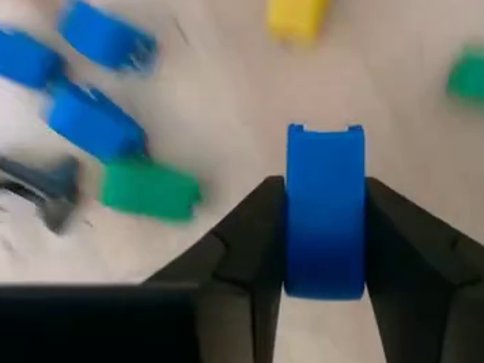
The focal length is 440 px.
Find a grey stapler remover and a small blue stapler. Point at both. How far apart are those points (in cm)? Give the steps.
Grey stapler remover: pixel (0, 185), depth ≈ 20.3 cm
Small blue stapler: pixel (325, 173), depth ≈ 9.3 cm
Gap across the image ≈ 14.2 cm
Depth gap = 20.3 - 9.3 = 11.0 cm
Distance = √(gap across the image² + depth gap²) = √(14.2² + 11.0²) = 18.0 cm
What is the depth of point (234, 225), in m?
0.077
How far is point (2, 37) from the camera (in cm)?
18.1
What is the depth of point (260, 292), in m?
0.066
